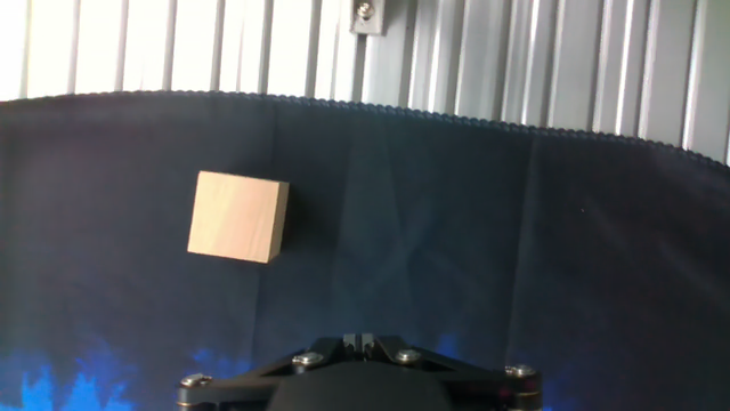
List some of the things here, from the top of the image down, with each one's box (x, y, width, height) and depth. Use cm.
black cloth mat: [0, 94, 730, 317]; 43.1 cm
wooden cube: [188, 171, 101, 92]; 37.9 cm

